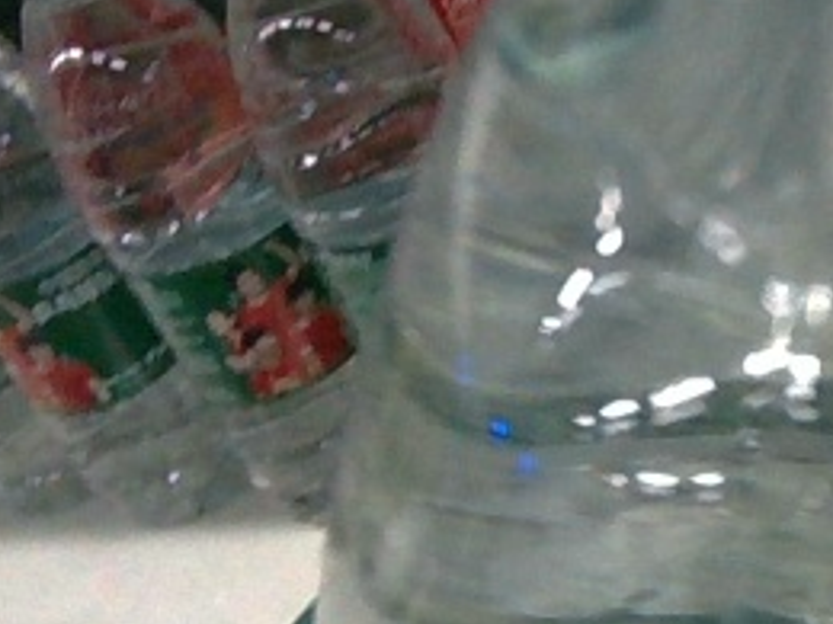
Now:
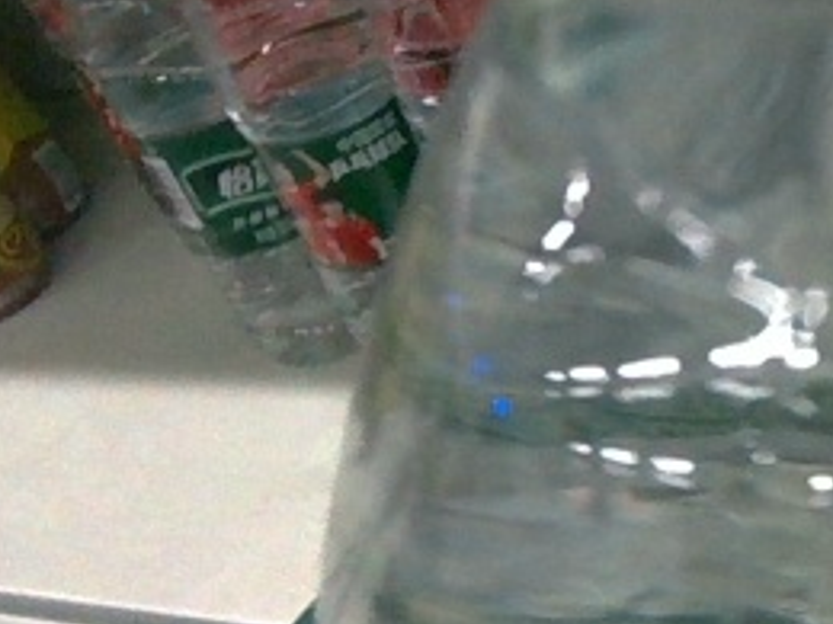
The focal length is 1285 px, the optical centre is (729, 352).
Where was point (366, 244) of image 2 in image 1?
[84, 388]
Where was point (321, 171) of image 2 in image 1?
[25, 316]
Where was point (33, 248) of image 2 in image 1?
out of view
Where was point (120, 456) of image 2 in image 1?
out of view
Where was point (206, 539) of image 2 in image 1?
out of view
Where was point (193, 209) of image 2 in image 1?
out of view
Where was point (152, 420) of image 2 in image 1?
out of view
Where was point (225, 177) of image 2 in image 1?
out of view
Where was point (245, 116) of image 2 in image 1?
out of view
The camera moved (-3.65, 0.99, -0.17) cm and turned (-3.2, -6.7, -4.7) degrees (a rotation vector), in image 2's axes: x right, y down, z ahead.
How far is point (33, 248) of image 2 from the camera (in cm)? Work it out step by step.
In image 1: out of view, so can't triangulate
Depth by eye ~ 62.6 cm
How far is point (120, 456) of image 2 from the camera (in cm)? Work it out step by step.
In image 1: out of view, so can't triangulate
Depth by eye ~ 52.0 cm
